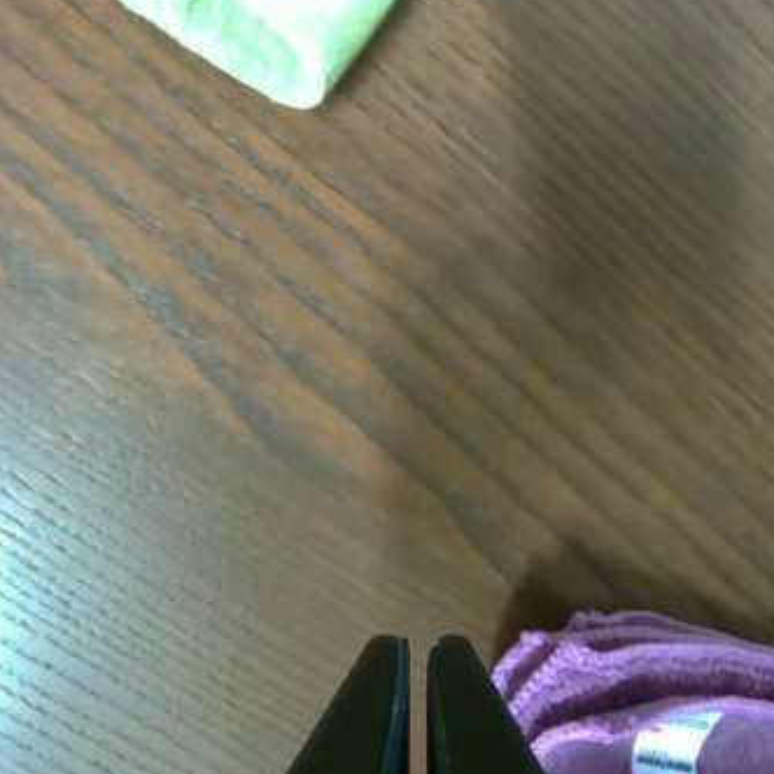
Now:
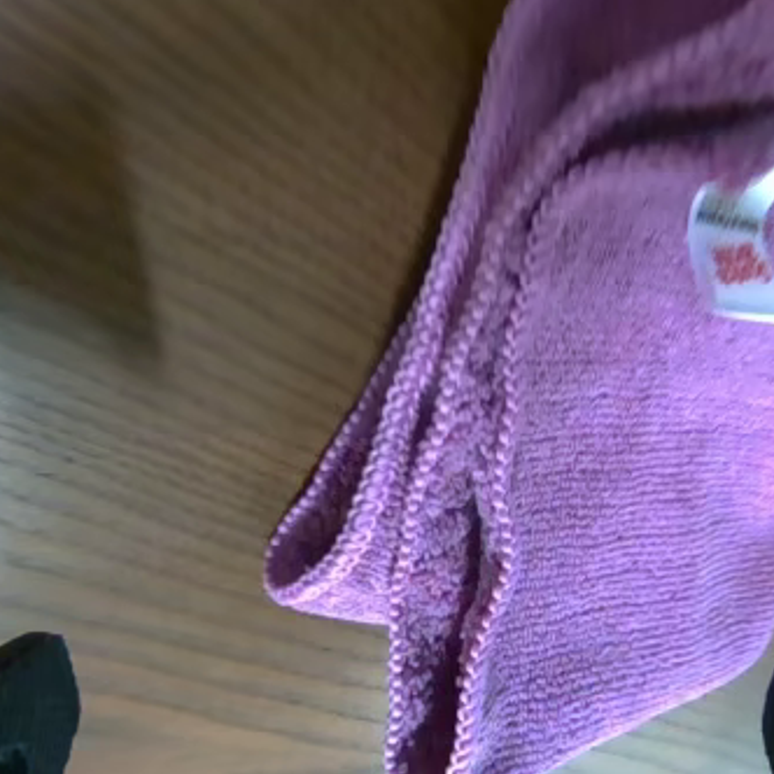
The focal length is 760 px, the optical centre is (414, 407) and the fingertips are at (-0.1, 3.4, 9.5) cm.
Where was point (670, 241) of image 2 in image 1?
out of view
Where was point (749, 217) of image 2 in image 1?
[681, 761]
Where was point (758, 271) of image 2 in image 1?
out of view
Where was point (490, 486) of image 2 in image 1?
out of view
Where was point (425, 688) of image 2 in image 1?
out of view
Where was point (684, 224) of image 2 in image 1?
[626, 765]
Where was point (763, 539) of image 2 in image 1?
out of view
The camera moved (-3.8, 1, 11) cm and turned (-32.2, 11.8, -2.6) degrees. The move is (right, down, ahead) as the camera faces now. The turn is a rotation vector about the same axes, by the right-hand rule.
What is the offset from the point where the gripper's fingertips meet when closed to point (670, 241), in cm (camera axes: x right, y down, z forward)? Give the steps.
Same point in image 1: out of view, so can't triangulate
Estimated depth ≈ 14.0 cm
Right of the camera = (x − centre x) × depth / focal length = (670 − 414) × 14.0 / 760 = 4.7 cm
Down from the camera = (y − centre y) × depth / focal length = (241 − 407) × 14.0 / 760 = -3.1 cm
Offset = (right, down, depth) − fingertips = (4.7, -3.1, 14.0) − (-0.1, 3.4, 9.5) = (4.8, -6.5, 4.5) cm
Would the fingertips close on that exact spot? no
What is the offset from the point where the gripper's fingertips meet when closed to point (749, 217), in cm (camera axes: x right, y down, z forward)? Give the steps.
Same point in image 1: (681, 761)
Lens distortion: small
With the camera's turn undone = (681, 761) rotated by (32.2, -11.8, 2.6) degrees = (491, 311)
Parallax in x = 491 − 749 = -258 px
Pixels from centre = 491 − 414 = 77 px
Depth = (focal length × move right − pixels from centre × move ahead) / parallax = (760 × (-3.8) − 77 × 11) / (-258) = (-2888 − 847) / (-258) = -3735 / (-258) = 14.5 cm
Right of the camera = (x − centre x) × depth / focal length = (749 − 414) × 14.5 / 760 = 6.4 cm
Down from the camera = (y − centre y) × depth / focal length = (217 − 407) × 14.5 / 760 = -3.6 cm
Offset = (right, down, depth) − fingertips = (6.4, -3.6, 14.5) − (-0.1, 3.4, 9.5) = (6.5, -7.0, 5.0) cm
Would the fingertips close on that exact spot? no
